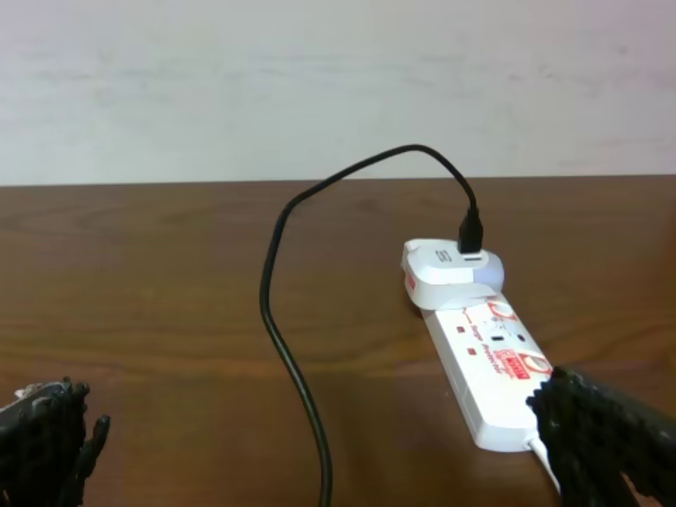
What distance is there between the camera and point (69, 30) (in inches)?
19.59

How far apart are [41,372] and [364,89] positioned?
0.460 m

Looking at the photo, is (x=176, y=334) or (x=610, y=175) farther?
(x=610, y=175)

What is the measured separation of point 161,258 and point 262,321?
0.480 ft

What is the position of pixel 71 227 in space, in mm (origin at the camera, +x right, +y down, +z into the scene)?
(-302, -30, 492)

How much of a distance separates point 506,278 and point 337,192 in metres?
0.244

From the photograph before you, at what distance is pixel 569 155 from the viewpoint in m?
0.647

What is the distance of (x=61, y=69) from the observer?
0.517 metres

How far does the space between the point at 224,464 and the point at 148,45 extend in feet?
1.553

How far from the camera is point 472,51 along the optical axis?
562 mm

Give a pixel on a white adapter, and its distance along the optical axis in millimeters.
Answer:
(452, 268), 340 millimeters

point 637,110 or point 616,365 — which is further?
point 637,110

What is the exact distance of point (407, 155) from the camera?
0.624 meters

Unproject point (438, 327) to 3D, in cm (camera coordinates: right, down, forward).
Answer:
(7.3, 5.4, 34.3)

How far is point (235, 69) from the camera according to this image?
1.776 ft

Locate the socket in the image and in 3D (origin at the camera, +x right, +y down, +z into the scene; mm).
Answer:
[495,369], at (99, 74, 299)

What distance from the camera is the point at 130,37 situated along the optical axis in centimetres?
51.0

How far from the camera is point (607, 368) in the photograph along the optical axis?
0.343m

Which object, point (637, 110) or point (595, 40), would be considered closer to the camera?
point (595, 40)
